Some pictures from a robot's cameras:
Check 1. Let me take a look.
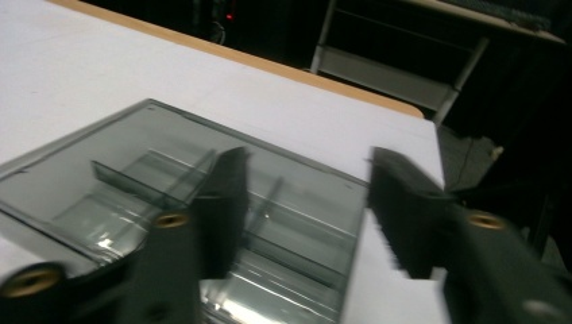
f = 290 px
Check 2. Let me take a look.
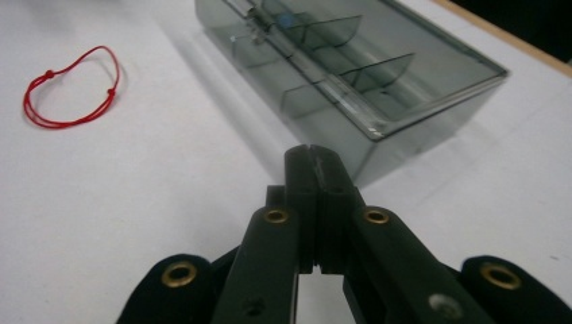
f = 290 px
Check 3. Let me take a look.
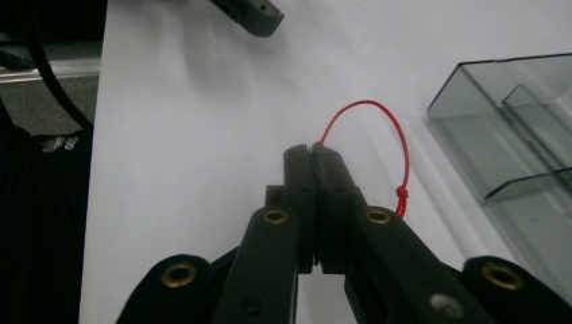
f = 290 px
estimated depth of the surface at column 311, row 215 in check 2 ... 79 millimeters
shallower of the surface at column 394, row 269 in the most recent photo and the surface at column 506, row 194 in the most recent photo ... the surface at column 394, row 269 in the most recent photo
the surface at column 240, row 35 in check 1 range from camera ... 1968 millimeters
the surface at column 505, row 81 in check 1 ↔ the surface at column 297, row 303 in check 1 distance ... 1870 millimeters
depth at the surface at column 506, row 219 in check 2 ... 167 millimeters
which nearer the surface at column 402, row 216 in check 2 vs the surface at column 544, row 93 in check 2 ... the surface at column 402, row 216 in check 2
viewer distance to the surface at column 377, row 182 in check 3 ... 157 millimeters
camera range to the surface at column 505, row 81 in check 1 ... 1548 millimeters
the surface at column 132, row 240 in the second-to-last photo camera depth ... 124 millimeters
